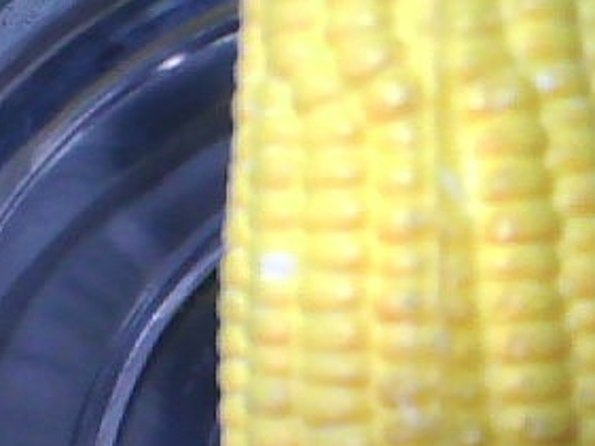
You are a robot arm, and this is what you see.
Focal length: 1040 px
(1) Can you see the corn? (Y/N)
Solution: Y
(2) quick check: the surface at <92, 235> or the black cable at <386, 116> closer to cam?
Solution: Not visible
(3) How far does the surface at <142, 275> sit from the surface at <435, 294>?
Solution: Around 186 mm
